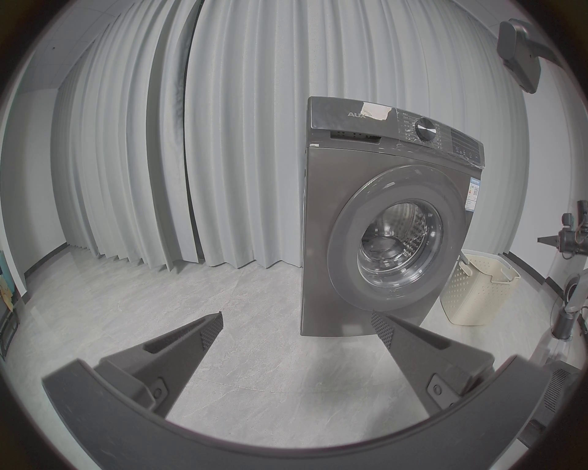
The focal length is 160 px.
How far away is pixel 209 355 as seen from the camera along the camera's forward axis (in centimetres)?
51.5

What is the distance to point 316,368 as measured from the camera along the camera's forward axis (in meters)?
0.493

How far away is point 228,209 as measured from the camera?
35.79 inches

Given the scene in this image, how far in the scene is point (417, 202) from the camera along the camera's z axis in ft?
1.207

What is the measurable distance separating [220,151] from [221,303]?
0.842 meters

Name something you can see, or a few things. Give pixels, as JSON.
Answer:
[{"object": "cream perforated laundry basket", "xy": [474, 290]}]

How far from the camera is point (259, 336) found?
0.625 m

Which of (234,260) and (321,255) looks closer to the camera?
(321,255)

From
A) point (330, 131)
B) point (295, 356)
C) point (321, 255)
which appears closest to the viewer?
point (330, 131)

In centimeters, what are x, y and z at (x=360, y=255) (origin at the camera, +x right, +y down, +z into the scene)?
(19.0, 5.9, 42.4)

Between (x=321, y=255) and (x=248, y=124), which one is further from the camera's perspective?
(x=248, y=124)

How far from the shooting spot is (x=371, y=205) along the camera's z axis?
14.20 inches

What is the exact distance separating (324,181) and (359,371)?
2.251 feet

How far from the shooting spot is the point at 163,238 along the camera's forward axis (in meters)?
0.850

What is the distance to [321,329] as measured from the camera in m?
0.586

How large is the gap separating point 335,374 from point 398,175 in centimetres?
69.3

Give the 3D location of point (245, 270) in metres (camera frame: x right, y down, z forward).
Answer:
(-0.334, 0.254, 1.071)

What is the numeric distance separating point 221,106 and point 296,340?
1.226m
